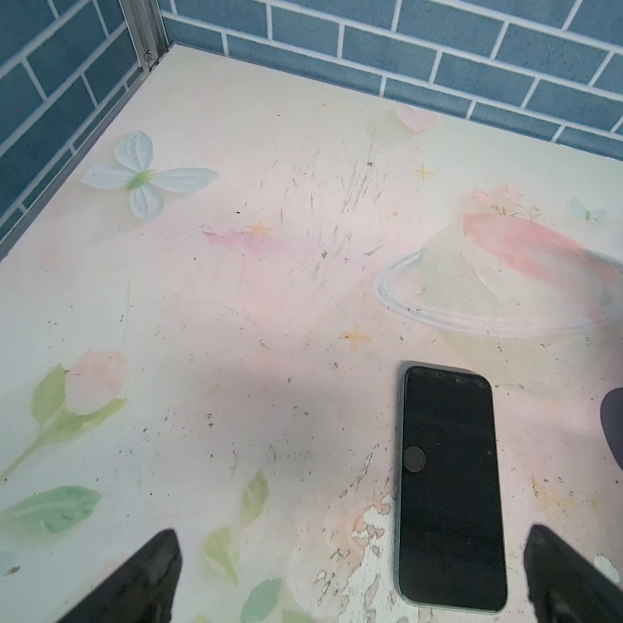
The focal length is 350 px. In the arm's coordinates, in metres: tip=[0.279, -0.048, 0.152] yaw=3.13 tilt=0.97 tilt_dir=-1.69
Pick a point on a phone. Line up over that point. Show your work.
Phone: pixel (451, 546)
Spot straight below the gripper: (309, 545)
Gap right in the image ~ 0.092 m
Gap up in the image ~ -0.001 m
Image right, in the arm's axes = (cos(yaw), sin(yaw)) = (cos(3.13), sin(3.13)) = (-1.000, 0.012)
Image up, in the arm's axes = (-sin(yaw), cos(yaw)) = (-0.012, -1.000)
Move = gap right * image right + gap up * image up = 0.092 * (-1.000, 0.012) + (-0.001) * (-0.012, -1.000) = (-0.092, 0.002) m
Target = tip + move = (0.279, -0.048) + (-0.092, 0.002) = (0.187, -0.046) m
Distance to move = sqrt((-0.092)**2 + 0.002**2) = 0.092 m
Lined up already (within 0.02 m)? 0.092 >= 0.02, so no
